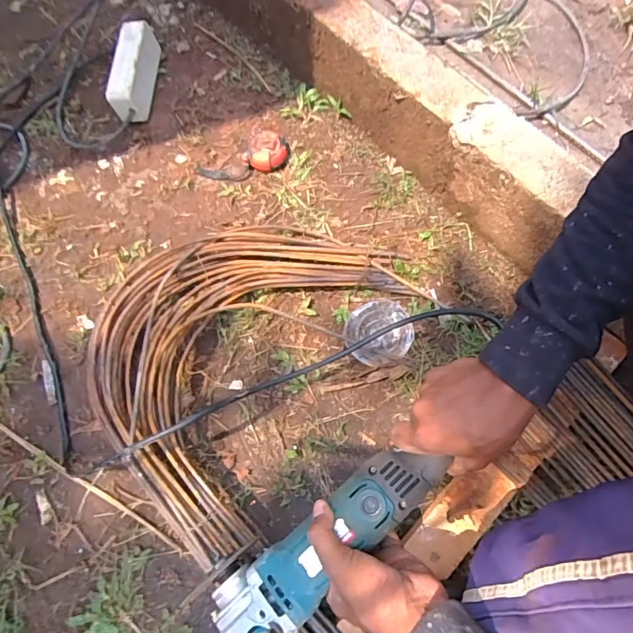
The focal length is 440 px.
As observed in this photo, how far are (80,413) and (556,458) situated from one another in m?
0.581

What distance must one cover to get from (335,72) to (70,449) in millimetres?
622

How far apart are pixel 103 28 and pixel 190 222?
426 millimetres

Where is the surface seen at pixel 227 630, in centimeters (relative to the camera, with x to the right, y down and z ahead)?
(-7.5, 26.9, 38.1)

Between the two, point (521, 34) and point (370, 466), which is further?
point (521, 34)

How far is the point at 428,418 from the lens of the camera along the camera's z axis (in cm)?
37.0

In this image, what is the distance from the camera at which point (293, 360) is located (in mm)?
583

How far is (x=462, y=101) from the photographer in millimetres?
556

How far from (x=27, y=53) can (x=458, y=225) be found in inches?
30.07

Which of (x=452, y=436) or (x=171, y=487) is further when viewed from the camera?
(x=171, y=487)

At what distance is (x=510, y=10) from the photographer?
75.3 centimetres

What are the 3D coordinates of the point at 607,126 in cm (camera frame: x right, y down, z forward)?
(46.0, -29.9, 68.2)

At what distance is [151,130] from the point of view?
2.355 ft

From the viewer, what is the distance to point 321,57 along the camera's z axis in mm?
651

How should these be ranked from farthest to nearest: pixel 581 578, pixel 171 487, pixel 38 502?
pixel 38 502
pixel 171 487
pixel 581 578

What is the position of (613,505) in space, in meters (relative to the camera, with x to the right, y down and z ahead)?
(0.166, 0.105, 0.239)

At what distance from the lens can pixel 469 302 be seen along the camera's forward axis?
1.971 ft

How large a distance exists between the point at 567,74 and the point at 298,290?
0.580 m

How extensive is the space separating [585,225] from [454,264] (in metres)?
0.288

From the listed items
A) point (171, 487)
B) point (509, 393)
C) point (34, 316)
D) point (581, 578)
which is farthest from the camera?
point (34, 316)

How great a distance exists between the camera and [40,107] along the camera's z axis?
28.97 inches

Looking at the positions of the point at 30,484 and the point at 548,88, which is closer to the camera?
the point at 30,484

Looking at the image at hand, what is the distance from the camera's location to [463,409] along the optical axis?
14.19 inches
